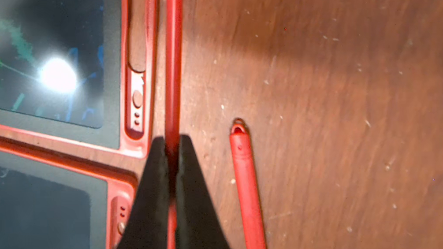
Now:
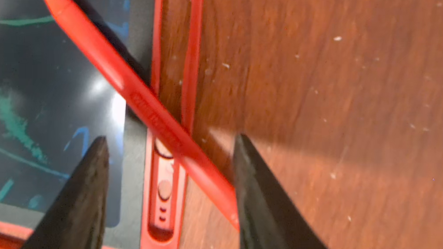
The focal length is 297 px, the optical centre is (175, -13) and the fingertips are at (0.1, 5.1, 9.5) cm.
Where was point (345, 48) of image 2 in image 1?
out of view
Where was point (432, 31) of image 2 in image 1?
out of view
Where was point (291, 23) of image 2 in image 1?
out of view
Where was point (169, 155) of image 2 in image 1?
[139, 70]
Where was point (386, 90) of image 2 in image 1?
[302, 8]
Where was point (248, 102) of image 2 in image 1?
[197, 24]
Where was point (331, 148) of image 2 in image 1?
[263, 59]
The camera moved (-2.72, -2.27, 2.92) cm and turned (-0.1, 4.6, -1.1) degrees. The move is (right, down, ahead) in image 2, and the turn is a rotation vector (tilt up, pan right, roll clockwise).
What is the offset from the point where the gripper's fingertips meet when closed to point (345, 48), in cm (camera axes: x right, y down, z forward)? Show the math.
In image 1: out of view, so can't triangulate
Estimated depth ≈ 9.8 cm
Right of the camera = (x − centre x) × depth ÷ focal length = (345 − 175) × 9.8 ÷ 297 = 5.6 cm
Down from the camera = (y − centre y) × depth ÷ focal length = (48 − (-13)) × 9.8 ÷ 297 = 2.0 cm
From the fingertips = (right, down, depth) − fingertips = (5.6, 2.0, 9.8) − (0.1, 5.1, 9.5) = (5.5, -3.1, 0.3) cm
Between the fingers? no
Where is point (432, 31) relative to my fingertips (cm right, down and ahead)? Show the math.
In image 1: out of view, so can't triangulate
Estimated depth ≈ 9.3 cm
Right of the camera = (x − centre x) × depth ÷ focal length = (432 − 175) × 9.3 ÷ 297 = 8.0 cm
Down from the camera = (y − centre y) × depth ÷ focal length = (31 − (-13)) × 9.3 ÷ 297 = 1.4 cm
From the fingertips = (right, down, depth) − fingertips = (8.0, 1.4, 9.3) − (0.1, 5.1, 9.5) = (7.9, -3.7, -0.2) cm
Between the fingers? no
